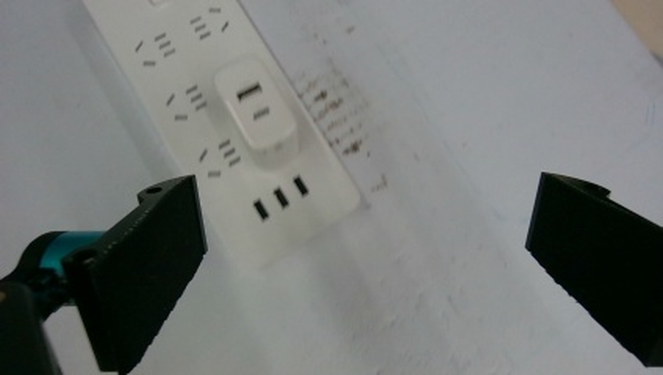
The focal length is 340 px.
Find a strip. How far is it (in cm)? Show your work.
Location: (227, 133)
Endpoints: (164, 139), (279, 67)
Span in the image = sqrt((279 - 164)^2 + (139 - 67)^2) = 136 px
Real span: about 8.5 cm
Depth = focal length * real span / span in the image = 340 * 8.5 / 136 = 21.2 cm
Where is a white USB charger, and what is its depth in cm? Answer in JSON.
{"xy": [255, 114], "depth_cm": 19.6}
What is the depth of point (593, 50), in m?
0.281
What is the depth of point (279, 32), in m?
0.257
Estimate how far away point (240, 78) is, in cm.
20.2
